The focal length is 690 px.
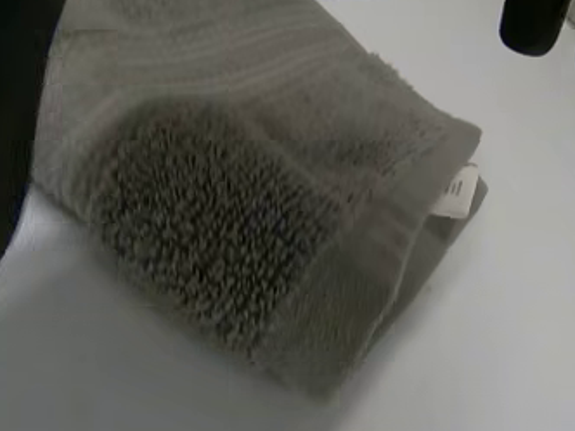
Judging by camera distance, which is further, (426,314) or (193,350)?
(426,314)

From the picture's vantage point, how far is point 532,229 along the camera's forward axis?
30.8 centimetres

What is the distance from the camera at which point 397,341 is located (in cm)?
21.7

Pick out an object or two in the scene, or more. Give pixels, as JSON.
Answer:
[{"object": "small white tag", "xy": [459, 187]}]

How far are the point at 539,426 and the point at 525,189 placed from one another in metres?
0.135

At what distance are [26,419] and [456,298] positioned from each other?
15.3 cm

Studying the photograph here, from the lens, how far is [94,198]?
0.182 m

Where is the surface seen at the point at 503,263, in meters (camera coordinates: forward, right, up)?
(0.277, 0.089, -0.020)

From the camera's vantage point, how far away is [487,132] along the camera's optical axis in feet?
1.146

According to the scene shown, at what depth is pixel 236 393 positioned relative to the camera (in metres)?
0.176

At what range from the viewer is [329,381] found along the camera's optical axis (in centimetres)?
19.0

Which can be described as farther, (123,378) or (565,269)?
(565,269)

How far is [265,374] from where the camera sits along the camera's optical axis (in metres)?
0.184

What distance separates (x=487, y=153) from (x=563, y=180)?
0.062 meters

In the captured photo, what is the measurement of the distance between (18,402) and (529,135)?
311 millimetres

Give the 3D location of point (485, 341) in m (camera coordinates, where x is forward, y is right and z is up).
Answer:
(0.240, 0.071, -0.045)

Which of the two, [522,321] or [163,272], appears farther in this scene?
[522,321]

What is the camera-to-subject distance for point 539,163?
0.358m
